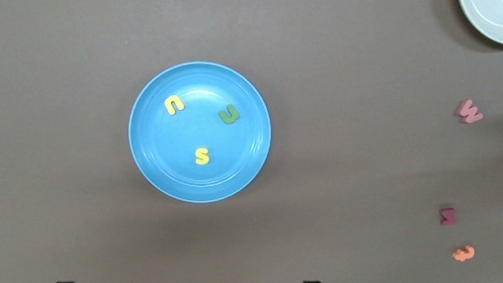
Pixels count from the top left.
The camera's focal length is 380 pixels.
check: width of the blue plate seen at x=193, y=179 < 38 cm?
Yes.

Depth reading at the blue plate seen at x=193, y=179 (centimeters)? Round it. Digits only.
56

